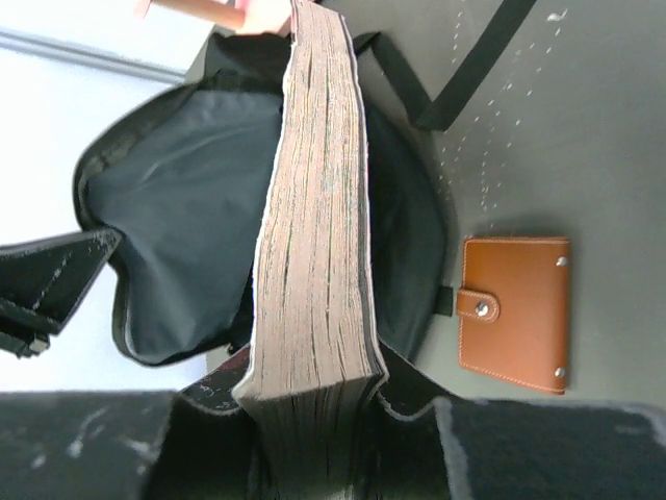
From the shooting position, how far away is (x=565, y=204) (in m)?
0.270

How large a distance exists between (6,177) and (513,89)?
87.0 centimetres

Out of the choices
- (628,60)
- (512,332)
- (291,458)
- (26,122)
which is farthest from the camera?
(26,122)

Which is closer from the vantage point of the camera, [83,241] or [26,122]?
[83,241]

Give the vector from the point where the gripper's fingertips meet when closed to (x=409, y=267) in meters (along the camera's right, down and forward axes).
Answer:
(0.068, -0.009, 0.194)

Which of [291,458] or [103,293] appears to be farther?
[103,293]

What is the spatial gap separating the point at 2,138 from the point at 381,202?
0.797m

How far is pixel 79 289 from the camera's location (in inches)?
11.92

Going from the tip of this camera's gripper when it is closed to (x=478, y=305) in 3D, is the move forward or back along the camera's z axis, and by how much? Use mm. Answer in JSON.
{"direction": "forward", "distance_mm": 156}

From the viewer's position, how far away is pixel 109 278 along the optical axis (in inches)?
32.50

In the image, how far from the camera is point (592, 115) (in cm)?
25.5

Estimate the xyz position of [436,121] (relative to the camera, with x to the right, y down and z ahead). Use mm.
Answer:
(90, -115, 353)

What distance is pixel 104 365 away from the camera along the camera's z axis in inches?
31.46

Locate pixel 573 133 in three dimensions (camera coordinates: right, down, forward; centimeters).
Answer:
(15.8, -7.8, 26.5)

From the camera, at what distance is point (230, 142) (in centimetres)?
34.1

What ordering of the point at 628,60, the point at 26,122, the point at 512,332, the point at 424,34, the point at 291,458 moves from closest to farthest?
the point at 291,458
the point at 628,60
the point at 512,332
the point at 424,34
the point at 26,122

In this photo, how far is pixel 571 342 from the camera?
26.8 cm

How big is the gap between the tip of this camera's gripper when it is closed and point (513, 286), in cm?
18.9

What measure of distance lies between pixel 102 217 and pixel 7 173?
633 millimetres

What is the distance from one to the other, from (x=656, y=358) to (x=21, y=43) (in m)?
1.077

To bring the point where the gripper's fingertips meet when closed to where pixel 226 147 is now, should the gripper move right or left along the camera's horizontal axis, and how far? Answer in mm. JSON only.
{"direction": "left", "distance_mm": 86}

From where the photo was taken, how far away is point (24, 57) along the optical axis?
2.609 feet

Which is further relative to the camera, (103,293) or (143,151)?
(103,293)

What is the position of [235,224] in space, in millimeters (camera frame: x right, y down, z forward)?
(-88, -26, 369)

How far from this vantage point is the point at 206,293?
15.22 inches

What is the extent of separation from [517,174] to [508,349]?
12.7 cm
